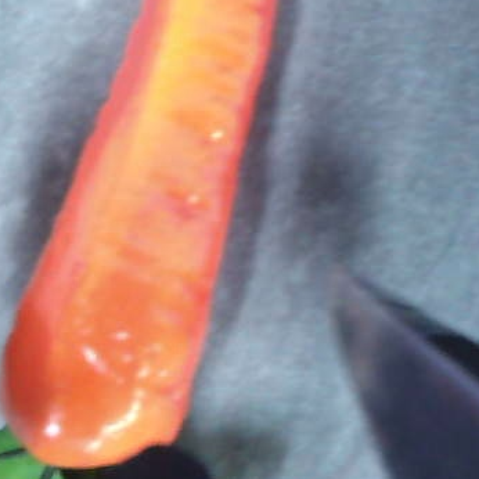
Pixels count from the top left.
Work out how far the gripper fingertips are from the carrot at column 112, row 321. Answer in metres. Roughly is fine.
approx. 0.02 m
